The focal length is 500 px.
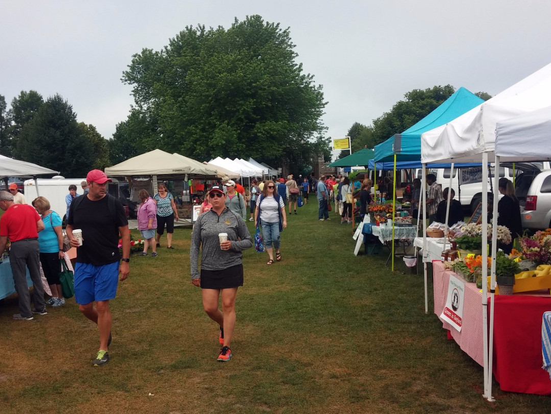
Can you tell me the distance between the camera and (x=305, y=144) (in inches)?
1817

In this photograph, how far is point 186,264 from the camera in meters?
11.3

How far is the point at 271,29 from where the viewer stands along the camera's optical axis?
1644 inches

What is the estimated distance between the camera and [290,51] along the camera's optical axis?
41.7 m

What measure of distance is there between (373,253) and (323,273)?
250 cm

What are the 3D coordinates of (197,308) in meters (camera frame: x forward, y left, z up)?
(7.48, 1.18, -1.52)

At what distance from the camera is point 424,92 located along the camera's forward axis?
4402cm

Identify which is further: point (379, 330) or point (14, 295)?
point (14, 295)

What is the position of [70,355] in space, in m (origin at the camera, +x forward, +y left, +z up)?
(5.52, 2.28, -1.65)

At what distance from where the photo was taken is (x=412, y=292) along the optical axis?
801 centimetres

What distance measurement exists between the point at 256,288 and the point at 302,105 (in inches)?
1314

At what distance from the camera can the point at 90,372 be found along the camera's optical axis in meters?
4.99

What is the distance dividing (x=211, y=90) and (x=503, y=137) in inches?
1371

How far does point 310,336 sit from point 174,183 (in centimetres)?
2100

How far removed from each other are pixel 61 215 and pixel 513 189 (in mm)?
17122

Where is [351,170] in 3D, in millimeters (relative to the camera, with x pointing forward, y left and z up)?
(33935, -5202, 2496)

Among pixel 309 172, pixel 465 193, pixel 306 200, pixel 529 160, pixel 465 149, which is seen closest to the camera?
pixel 465 149

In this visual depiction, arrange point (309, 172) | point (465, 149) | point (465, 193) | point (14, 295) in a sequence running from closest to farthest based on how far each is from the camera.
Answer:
point (465, 149), point (14, 295), point (465, 193), point (309, 172)

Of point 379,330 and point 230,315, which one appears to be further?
point 379,330

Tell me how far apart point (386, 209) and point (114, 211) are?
7.42 metres

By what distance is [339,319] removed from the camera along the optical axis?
6609mm

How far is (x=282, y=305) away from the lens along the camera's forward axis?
24.4 feet

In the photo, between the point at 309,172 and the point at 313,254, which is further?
the point at 309,172
